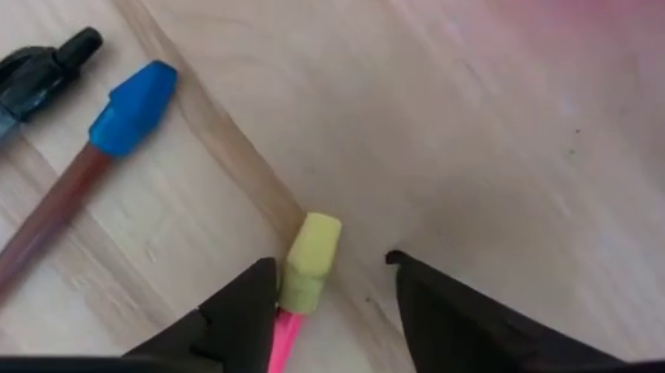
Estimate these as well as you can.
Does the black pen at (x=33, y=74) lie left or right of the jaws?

left

